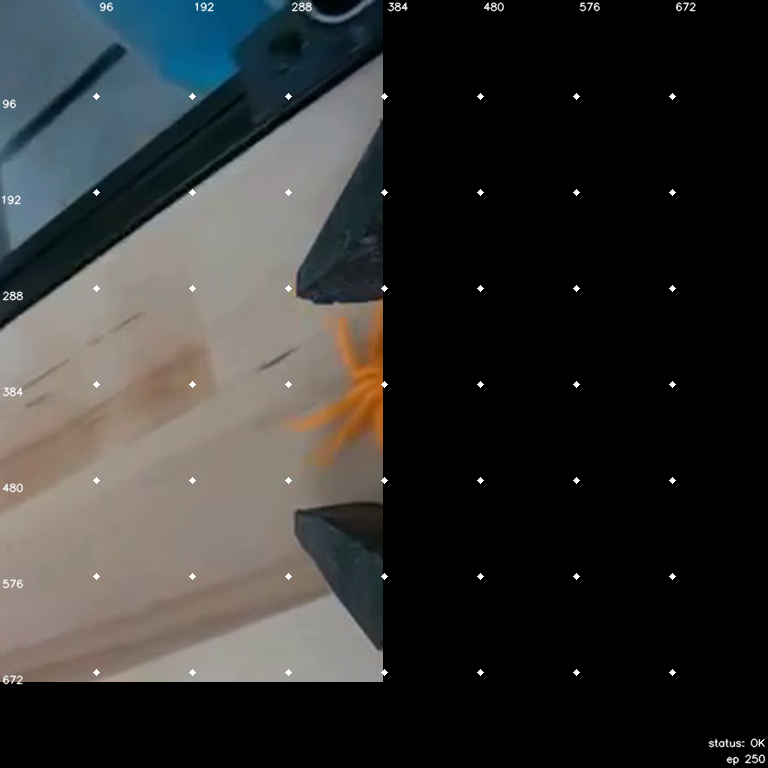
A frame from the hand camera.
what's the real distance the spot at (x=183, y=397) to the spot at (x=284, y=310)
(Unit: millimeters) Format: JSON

{"answer_mm": 25}

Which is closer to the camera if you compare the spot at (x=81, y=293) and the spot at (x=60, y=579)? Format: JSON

{"answer": "spot at (x=60, y=579)"}

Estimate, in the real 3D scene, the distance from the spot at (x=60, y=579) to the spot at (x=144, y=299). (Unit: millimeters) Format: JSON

{"answer_mm": 60}

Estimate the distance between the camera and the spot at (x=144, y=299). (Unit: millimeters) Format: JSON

{"answer_mm": 147}

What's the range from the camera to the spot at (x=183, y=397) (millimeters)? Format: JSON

{"answer_mm": 131}

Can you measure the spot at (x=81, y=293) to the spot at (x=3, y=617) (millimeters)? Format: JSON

{"answer_mm": 73}

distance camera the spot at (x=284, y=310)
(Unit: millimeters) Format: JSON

{"answer_mm": 126}

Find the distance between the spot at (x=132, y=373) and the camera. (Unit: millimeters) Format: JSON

{"answer_mm": 141}

